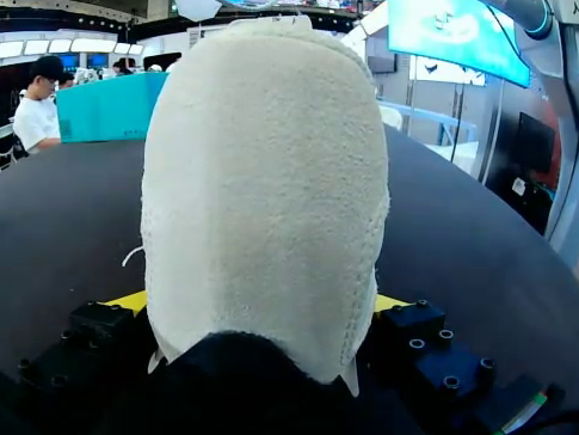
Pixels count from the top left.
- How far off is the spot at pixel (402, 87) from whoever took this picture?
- Approximately 4.381m.
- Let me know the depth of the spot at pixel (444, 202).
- The depth is 0.286m.
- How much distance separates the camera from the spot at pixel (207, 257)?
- 0.056m or so.
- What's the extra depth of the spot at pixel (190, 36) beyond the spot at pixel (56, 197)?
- Roughly 4.950m farther from the camera.
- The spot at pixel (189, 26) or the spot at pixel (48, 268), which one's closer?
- It's the spot at pixel (48, 268).
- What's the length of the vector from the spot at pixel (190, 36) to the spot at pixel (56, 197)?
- roughly 7.308m
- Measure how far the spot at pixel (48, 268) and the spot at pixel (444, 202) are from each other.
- Close to 0.417m.
